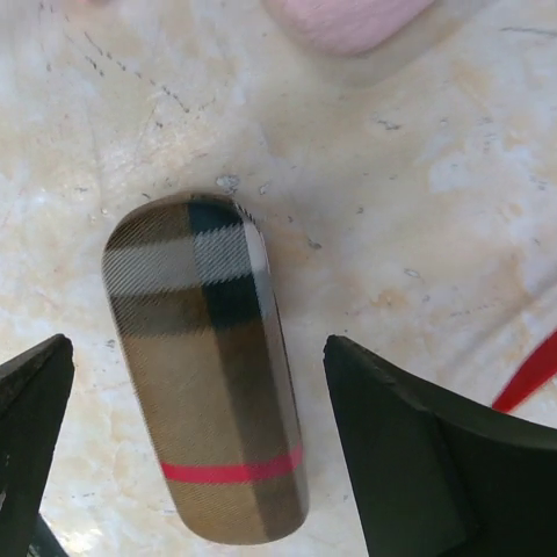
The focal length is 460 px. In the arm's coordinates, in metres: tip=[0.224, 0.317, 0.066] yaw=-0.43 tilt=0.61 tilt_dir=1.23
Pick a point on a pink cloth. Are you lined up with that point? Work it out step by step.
Pink cloth: pixel (335, 26)
Where the gripper would land, going straight down: (205, 327)
Offset right in the image ≈ 0.040 m
Offset up in the image ≈ 0.099 m
Image right, in the arm's axes = (cos(yaw), sin(yaw)) = (cos(-0.43), sin(-0.43)) = (0.909, -0.417)
Image up, in the arm's axes = (-sin(yaw), cos(yaw)) = (0.417, 0.909)
Move = offset right × image right + offset up × image up = 0.040 × (0.909, -0.417) + 0.099 × (0.417, 0.909) = (0.078, 0.073) m
Target = tip + move = (0.224, 0.317) + (0.078, 0.073) = (0.302, 0.390) m
Length of the move = √(0.078² + 0.073²) = 0.107 m
Lined up (within 0.02 m)? 0.107 ≥ 0.02, so no
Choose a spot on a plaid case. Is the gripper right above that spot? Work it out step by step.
Plaid case: pixel (186, 277)
Where the gripper would land, going straight down: (205, 327)
Offset right in the image ≈ -0.007 m
Offset up in the image ≈ 0.018 m
Image right, in the arm's axes = (cos(yaw), sin(yaw)) = (cos(-0.43), sin(-0.43)) = (0.909, -0.417)
Image up, in the arm's axes = (-sin(yaw), cos(yaw)) = (0.417, 0.909)
Move = offset right × image right + offset up × image up = -0.007 × (0.909, -0.417) + 0.018 × (0.417, 0.909) = (0.001, 0.019) m
Target = tip + move = (0.224, 0.317) + (0.001, 0.019) = (0.225, 0.336) m
Length of the move = √(0.001² + 0.019²) = 0.019 m
Lined up (within 0.02 m)? 0.019 < 0.02, so yes
